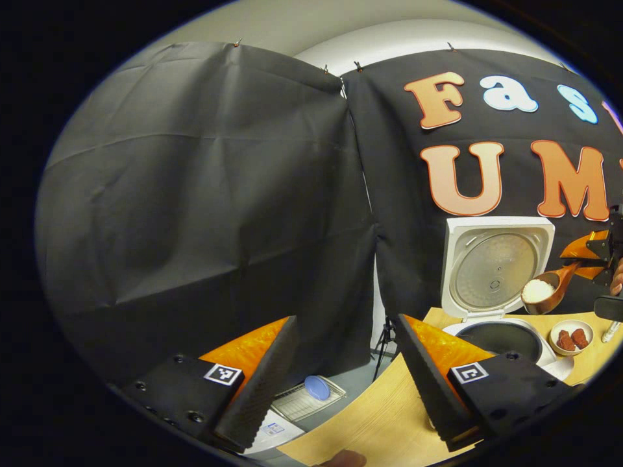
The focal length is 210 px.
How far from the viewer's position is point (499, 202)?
0.468 meters

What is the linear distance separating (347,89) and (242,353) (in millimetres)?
1277

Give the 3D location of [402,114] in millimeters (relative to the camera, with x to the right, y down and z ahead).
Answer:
(371, -599, 702)

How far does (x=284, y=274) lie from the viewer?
63.0 centimetres

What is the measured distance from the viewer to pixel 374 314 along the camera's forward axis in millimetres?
1067

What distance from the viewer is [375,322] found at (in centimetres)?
108.3

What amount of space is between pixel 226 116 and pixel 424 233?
0.876 meters

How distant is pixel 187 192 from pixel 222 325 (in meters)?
0.407

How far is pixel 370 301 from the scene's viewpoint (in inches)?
39.56

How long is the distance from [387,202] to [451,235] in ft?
1.968

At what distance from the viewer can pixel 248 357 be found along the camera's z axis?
0.287ft

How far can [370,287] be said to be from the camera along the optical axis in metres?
0.979

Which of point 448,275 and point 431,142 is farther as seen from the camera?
point 431,142

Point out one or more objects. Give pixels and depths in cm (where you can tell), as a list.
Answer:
- open rice cooker (500, 285): 27.4 cm
- wooden spoon (548, 288)

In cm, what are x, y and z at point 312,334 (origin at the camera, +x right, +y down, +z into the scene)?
(-1.0, 45.2, 73.5)

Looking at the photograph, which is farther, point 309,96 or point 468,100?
point 309,96

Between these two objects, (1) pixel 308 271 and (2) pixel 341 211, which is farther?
(2) pixel 341 211

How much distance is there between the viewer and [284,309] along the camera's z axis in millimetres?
637
